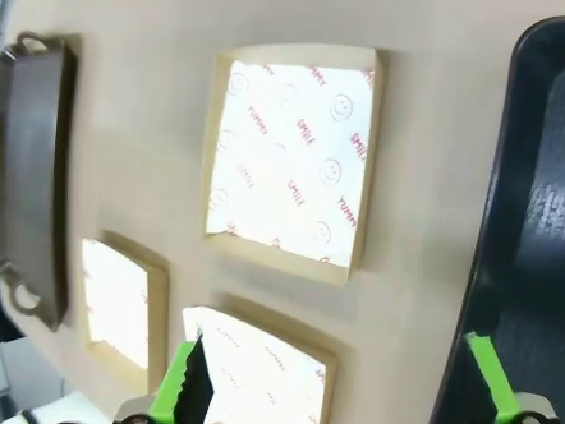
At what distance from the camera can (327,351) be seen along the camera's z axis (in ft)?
1.070

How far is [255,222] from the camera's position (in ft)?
1.155

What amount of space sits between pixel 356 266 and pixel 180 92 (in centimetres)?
22.0

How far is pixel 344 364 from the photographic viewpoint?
0.319m

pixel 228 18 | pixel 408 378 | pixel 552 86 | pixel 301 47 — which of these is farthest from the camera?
pixel 228 18

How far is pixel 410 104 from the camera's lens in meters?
0.271

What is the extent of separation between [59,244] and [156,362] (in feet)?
0.718

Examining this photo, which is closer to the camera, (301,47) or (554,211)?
(554,211)

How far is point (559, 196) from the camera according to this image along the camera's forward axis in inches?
8.58

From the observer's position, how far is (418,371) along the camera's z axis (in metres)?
0.283

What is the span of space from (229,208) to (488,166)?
0.197 m

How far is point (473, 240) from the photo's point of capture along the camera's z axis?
0.255 meters

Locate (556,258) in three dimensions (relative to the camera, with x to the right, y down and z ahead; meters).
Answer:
(0.149, 0.025, 0.221)

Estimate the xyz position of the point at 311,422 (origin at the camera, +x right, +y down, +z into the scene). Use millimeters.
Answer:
(21, 168, 343)

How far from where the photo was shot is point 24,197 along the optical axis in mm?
632

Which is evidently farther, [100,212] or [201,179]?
[100,212]

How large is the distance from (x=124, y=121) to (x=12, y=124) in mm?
345

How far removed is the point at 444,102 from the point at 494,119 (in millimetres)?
32

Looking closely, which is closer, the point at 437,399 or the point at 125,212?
the point at 437,399

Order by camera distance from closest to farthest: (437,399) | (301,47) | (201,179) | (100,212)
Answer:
1. (437,399)
2. (301,47)
3. (201,179)
4. (100,212)

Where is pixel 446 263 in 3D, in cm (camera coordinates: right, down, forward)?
(9.9, 3.1, 26.6)

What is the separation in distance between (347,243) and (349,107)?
0.295ft

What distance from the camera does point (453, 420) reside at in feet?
0.837
